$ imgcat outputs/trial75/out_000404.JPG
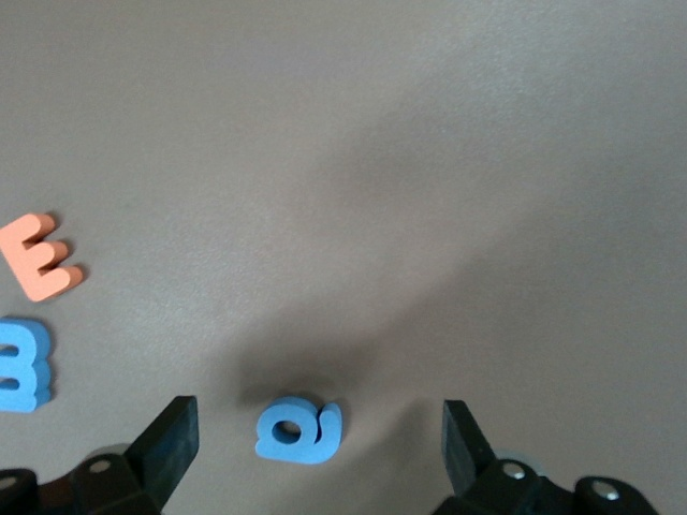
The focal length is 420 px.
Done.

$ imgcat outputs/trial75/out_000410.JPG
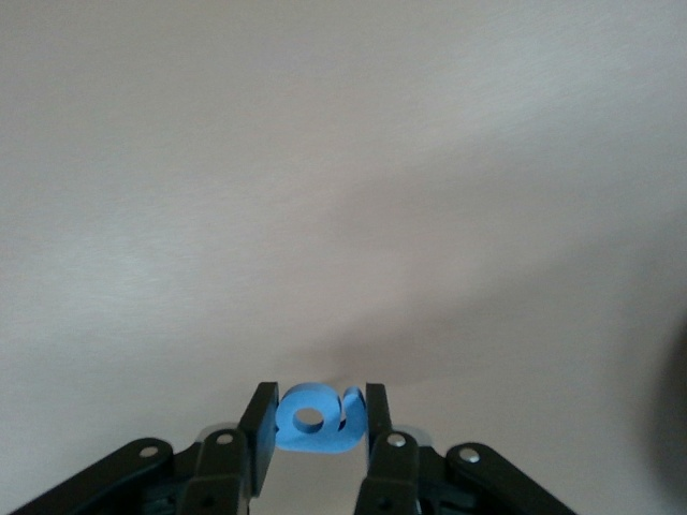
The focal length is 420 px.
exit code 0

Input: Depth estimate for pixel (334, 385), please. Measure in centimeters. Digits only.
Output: 20
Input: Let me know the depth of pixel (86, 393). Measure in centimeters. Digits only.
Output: 20
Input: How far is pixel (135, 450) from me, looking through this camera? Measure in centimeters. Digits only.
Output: 11
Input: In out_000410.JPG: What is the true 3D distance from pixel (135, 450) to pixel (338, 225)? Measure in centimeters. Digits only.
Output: 12
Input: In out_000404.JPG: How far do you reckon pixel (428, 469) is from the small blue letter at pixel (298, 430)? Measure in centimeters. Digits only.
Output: 6
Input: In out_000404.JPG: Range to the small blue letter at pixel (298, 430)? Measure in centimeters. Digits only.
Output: 17
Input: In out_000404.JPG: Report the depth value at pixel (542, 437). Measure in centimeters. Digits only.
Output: 17
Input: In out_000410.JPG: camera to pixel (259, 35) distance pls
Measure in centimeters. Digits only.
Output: 18
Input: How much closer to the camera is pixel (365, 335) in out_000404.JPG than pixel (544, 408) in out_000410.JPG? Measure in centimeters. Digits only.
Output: 3
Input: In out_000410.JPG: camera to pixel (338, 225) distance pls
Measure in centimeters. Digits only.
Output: 19
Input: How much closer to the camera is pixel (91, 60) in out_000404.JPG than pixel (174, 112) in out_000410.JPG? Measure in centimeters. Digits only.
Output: 3
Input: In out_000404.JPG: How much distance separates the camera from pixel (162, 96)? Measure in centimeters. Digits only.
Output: 16
